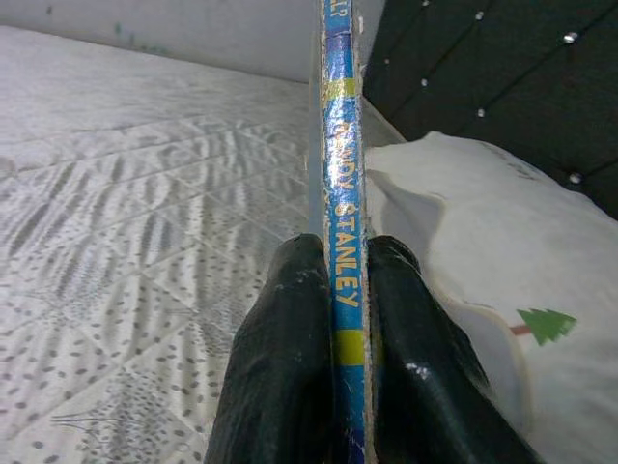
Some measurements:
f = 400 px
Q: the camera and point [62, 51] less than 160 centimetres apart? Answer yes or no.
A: Yes.
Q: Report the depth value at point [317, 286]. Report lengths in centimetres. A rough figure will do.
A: 7 centimetres.
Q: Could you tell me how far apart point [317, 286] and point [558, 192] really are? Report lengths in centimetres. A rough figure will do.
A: 57 centimetres.
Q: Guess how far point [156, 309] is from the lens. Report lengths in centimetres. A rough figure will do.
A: 44 centimetres.
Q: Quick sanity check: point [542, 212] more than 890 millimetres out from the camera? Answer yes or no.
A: No.
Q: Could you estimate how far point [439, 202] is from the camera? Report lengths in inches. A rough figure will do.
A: 21 inches.
